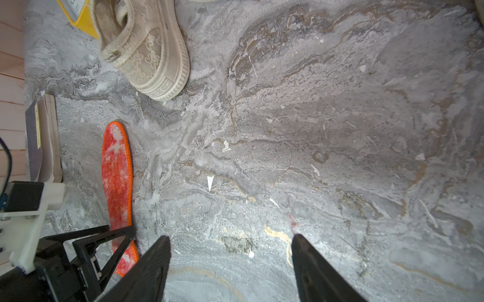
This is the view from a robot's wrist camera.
Identify whether the beige shoe is left or right of the gripper in the image. Left.
How far does the TCP still need to travel forward to reach the level of the beige shoe? 5.9 in.
